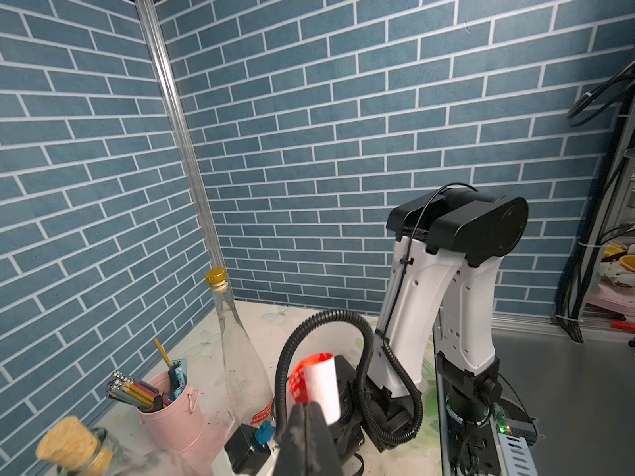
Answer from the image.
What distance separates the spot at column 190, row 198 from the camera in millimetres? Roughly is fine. 875
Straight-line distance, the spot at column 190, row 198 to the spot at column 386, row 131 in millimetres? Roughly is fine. 637
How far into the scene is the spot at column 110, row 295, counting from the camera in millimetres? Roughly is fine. 626
